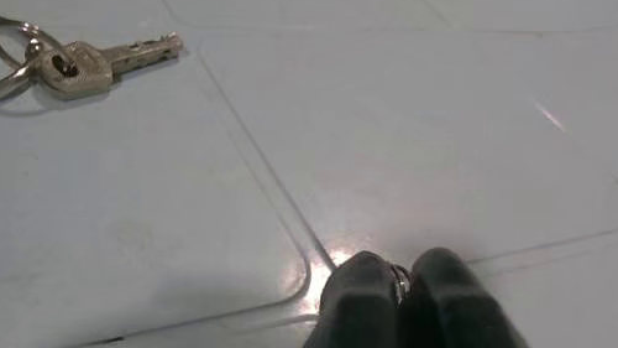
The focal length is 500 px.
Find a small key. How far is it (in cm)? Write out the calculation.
Location: (92, 69)
Opposite edges: (42, 77), (182, 46)
Span in pixels = sqrt((182 - 42)**2 + (77 - 46)**2) = 143 px
Actual span ~ 4.2 cm
Distance from the camera = focal length * actual span / span in pixels = 500 * 4.2 / 143 = 14.7 cm
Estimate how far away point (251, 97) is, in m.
0.159
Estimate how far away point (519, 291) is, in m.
0.134
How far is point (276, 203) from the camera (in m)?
0.134
